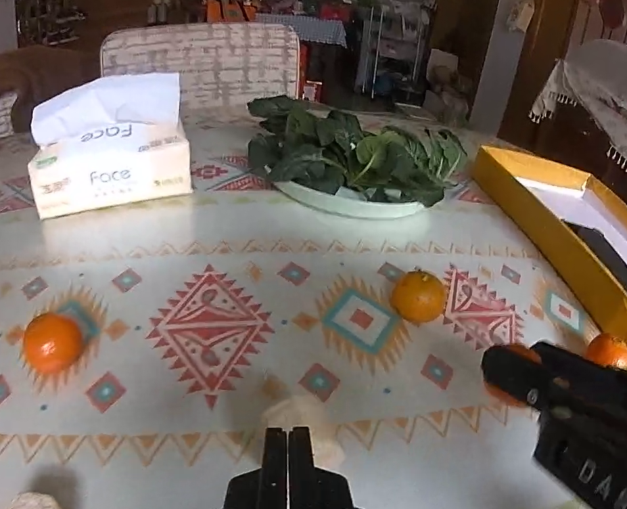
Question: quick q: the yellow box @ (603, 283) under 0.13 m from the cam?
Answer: nope

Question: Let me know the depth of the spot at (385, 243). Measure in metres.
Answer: 0.312 m

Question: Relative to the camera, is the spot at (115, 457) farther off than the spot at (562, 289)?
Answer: nope

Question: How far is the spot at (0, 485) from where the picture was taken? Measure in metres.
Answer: 0.121 m

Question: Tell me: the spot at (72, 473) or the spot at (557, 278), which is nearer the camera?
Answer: the spot at (72, 473)

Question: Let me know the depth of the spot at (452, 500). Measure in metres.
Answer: 0.152 m

